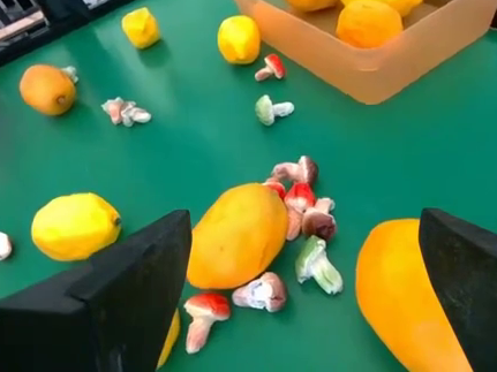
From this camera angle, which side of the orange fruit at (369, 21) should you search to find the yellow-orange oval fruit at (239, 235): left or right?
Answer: left
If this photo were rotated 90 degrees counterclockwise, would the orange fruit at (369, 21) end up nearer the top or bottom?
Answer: top
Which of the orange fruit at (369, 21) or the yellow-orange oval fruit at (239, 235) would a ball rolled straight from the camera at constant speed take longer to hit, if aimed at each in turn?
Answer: the orange fruit
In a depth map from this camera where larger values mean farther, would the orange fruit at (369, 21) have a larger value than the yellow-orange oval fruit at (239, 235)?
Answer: yes
